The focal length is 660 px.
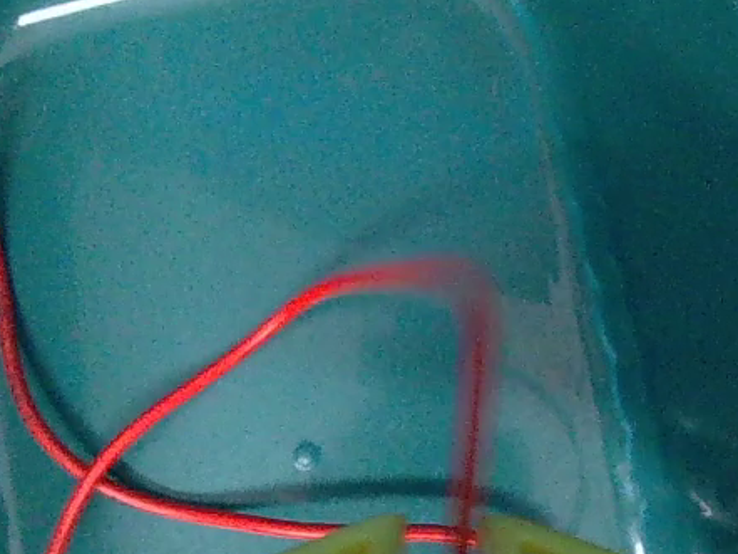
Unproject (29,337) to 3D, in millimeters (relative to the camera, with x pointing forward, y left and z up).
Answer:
(148, 73, -13)

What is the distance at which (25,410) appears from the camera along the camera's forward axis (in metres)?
0.145

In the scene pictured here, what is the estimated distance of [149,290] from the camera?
147 mm

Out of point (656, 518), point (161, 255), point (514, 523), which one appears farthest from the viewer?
point (161, 255)

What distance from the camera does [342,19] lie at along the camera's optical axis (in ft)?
0.488

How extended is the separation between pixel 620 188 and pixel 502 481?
65 mm

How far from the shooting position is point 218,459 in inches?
5.58

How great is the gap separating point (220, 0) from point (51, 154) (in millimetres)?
50

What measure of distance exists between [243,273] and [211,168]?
0.024 m

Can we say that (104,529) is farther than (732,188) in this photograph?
Yes

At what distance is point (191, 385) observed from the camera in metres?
0.144

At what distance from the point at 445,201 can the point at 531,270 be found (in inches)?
0.94

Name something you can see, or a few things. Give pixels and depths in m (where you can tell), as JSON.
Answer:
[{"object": "red cable", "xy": [290, 303]}, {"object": "teal tub", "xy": [683, 315], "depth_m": 0.107}]

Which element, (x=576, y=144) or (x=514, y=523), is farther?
(x=576, y=144)

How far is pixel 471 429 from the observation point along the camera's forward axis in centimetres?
13.7

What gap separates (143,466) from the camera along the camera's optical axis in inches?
5.63

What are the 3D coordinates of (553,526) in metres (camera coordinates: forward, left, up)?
(0.133, -0.039, -0.053)

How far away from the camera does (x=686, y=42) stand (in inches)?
3.68
